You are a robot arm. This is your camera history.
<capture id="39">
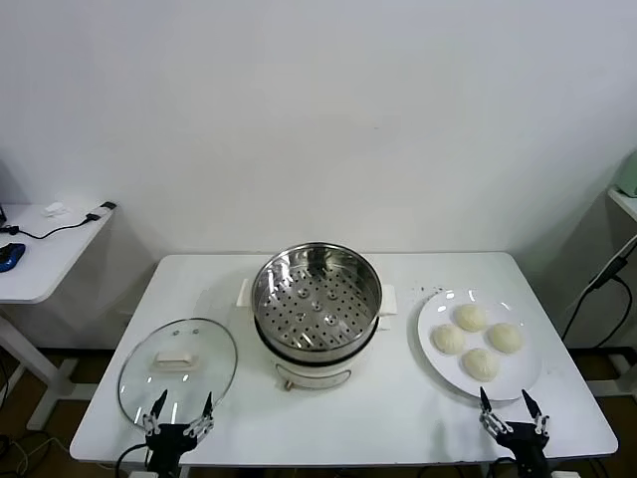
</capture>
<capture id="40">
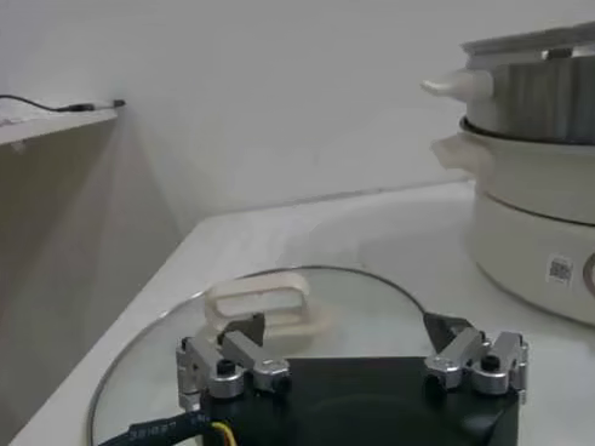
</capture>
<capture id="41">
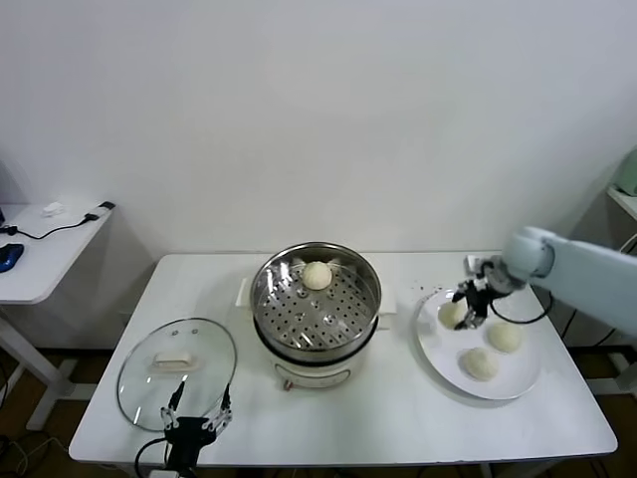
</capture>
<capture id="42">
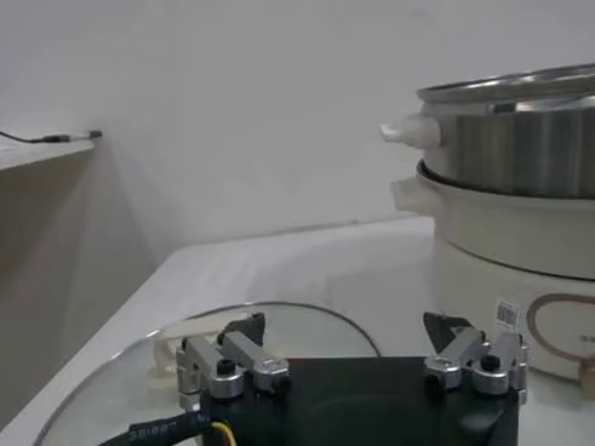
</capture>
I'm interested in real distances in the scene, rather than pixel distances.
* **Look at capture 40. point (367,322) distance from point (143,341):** 21.4 cm
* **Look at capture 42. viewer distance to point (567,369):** 26.9 cm
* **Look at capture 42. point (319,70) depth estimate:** 62.7 cm
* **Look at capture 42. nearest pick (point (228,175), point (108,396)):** point (108,396)
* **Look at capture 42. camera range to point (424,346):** 35.7 cm
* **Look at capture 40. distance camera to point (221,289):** 32.1 cm
